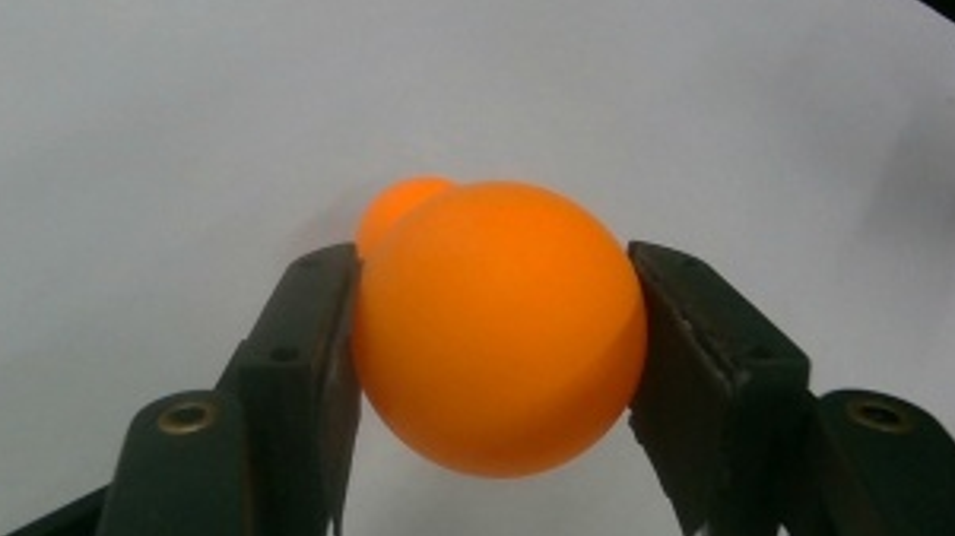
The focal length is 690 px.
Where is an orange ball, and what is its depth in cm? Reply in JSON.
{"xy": [502, 328], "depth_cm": 7.3}
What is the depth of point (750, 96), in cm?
31.4
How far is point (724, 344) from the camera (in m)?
0.064
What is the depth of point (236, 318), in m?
0.191
